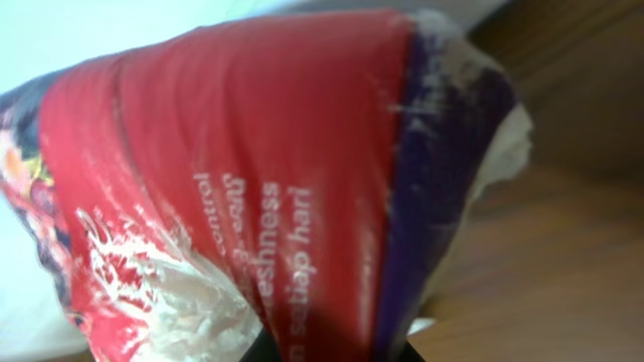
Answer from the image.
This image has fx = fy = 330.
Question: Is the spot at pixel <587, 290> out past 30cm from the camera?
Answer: No

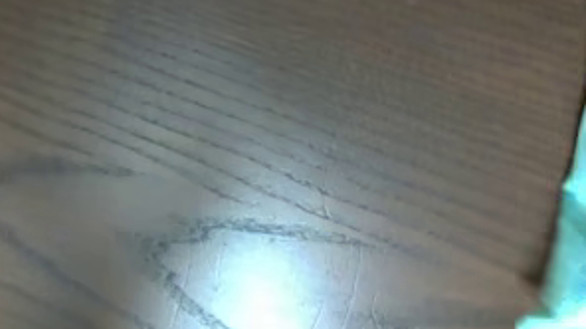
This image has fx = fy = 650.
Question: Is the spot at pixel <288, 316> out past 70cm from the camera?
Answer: No

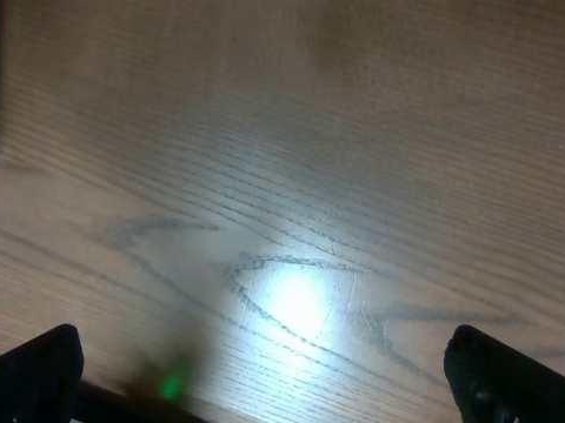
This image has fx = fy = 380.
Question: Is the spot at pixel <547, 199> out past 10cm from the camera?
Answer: Yes

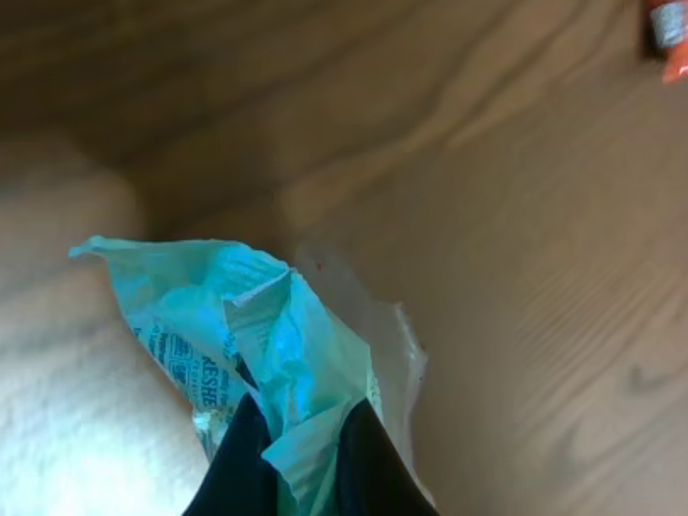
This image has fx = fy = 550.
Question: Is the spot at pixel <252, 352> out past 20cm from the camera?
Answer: No

